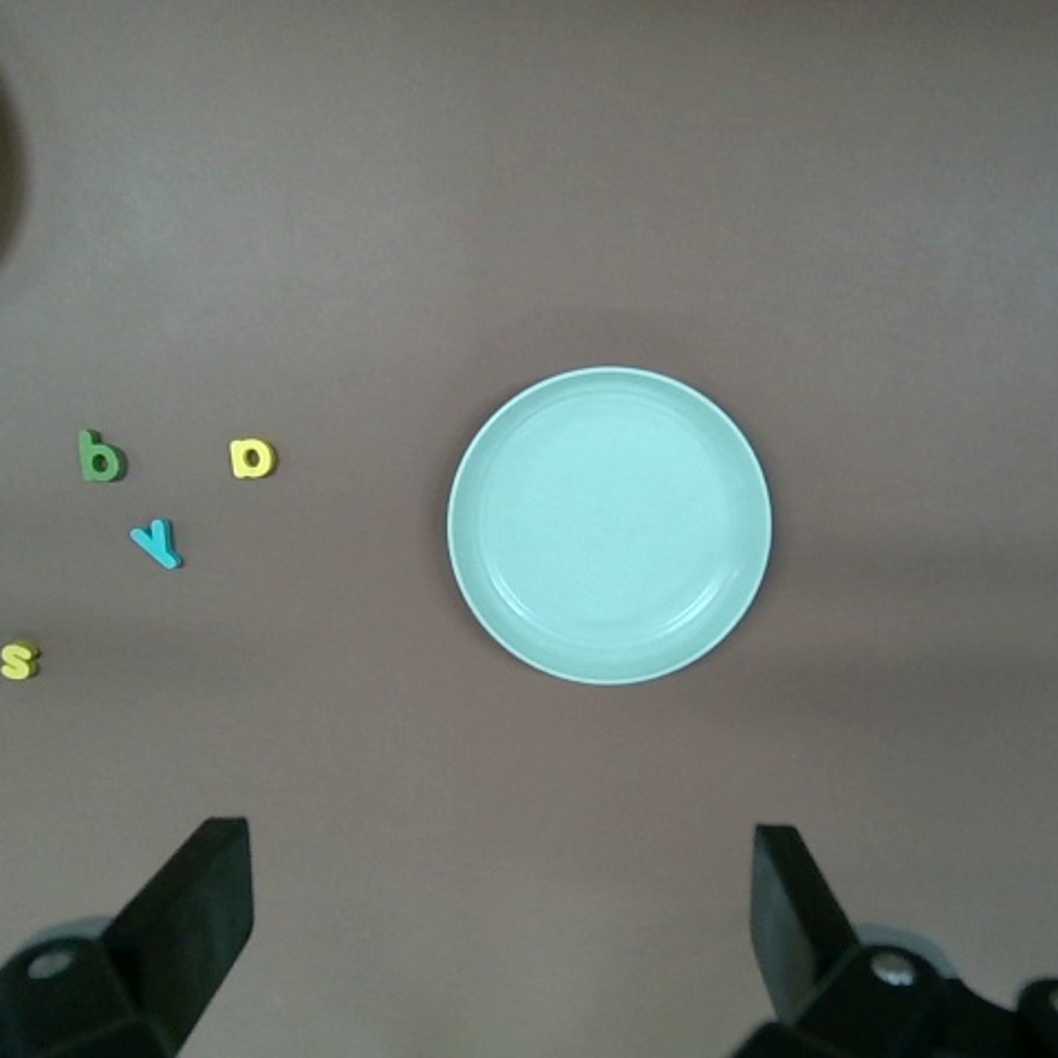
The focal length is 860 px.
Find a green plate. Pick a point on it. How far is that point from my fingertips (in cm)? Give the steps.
Where the fingertips would meet: at (509, 843), depth: about 16.4 cm
Green plate: at (611, 501), depth: about 54.0 cm
Ahead = object depth - fingertip depth = 54.0 - 16.4 = 37.6 cm
Right of the fingertips: about 4.0 cm
Down from the fingertips: about -7.9 cm
Total distance = sqrt(ahead^2 + right^2 + down^2) = sqrt(37.6^2 + 4.0^2 + (-7.9)^2) = 38.6 cm
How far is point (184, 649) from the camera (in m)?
0.573
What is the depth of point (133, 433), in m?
0.543
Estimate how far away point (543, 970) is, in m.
0.615
